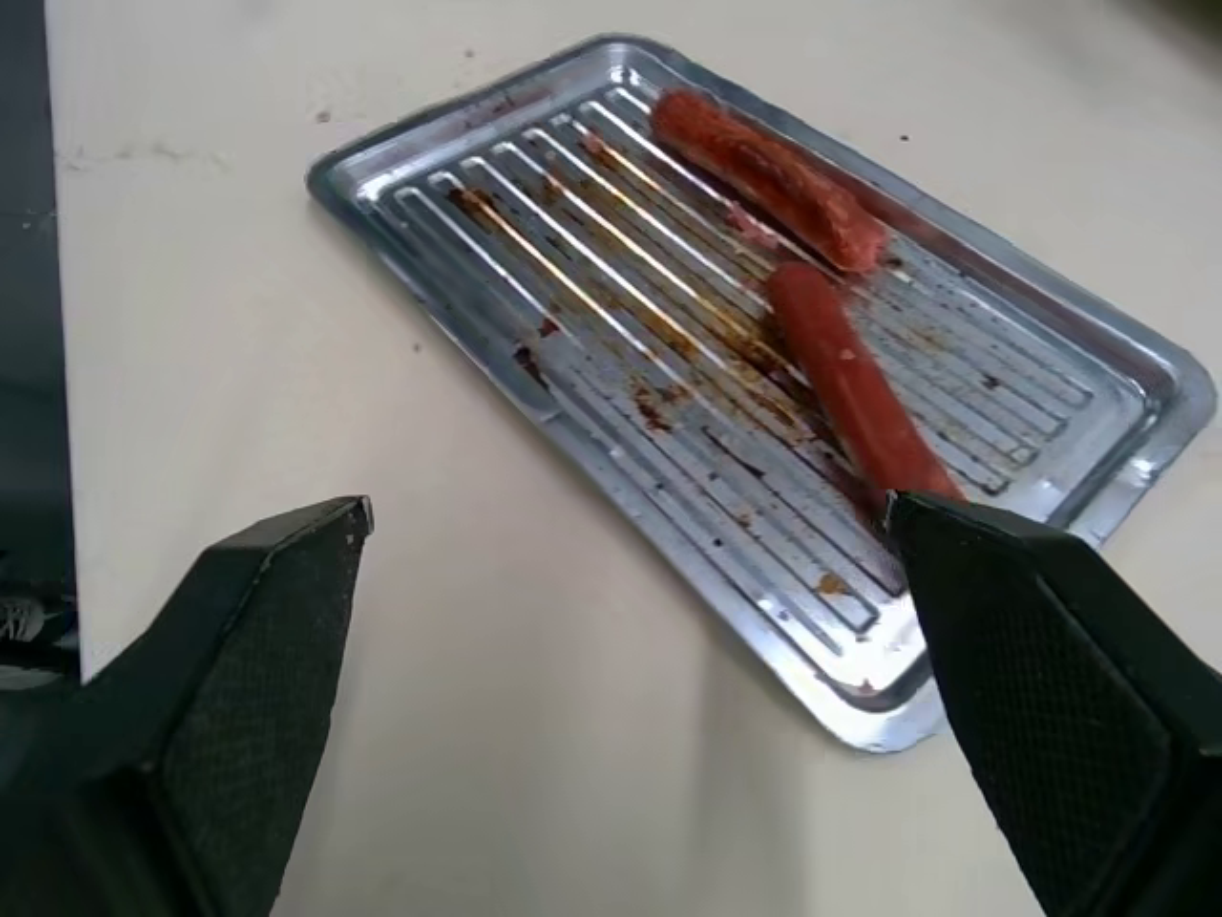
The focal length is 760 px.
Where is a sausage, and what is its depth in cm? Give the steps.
Pixel: (760, 167)
Endpoints: (754, 201), (791, 147)
Span in the image = sqrt((791 - 754)^2 + (201 - 147)^2) = 65 px
Real span: about 2.0 cm
Distance = focal length * real span / span in the image = 760 * 2.0 / 65 = 23.4 cm
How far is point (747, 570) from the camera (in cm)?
17.3
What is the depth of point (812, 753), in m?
0.153
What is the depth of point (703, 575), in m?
0.171
